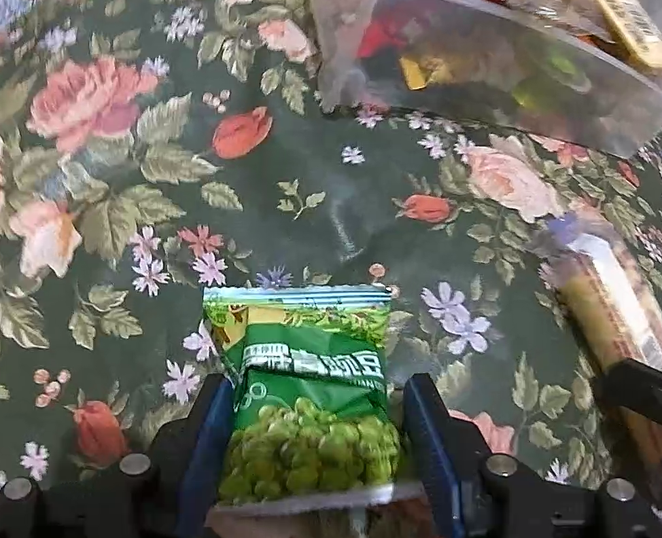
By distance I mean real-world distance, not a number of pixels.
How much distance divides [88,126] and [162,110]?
35 millimetres

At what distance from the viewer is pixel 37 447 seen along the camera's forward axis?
0.098m

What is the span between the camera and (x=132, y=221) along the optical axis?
0.145 m

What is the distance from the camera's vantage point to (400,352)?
0.134 meters

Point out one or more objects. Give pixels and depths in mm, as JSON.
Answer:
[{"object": "floral tablecloth", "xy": [83, 219], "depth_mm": 141}, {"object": "green pea snack packet", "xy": [308, 390], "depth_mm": 106}]

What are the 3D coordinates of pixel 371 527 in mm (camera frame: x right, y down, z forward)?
(12, 75, 104)

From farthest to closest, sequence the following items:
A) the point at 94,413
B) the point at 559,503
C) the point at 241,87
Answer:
the point at 241,87 → the point at 94,413 → the point at 559,503

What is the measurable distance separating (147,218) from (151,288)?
2.9 cm

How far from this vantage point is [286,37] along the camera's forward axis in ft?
0.651

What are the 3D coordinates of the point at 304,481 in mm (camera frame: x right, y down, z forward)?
(-6, 52, 93)

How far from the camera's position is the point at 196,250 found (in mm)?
146

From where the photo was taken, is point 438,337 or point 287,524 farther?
point 438,337

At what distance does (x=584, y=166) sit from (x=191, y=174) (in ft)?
0.719

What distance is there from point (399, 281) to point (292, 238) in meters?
0.043

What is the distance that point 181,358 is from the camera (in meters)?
0.125

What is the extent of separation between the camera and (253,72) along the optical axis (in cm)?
18.7

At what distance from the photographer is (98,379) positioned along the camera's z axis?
0.114 m

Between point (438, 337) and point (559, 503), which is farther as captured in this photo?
point (438, 337)
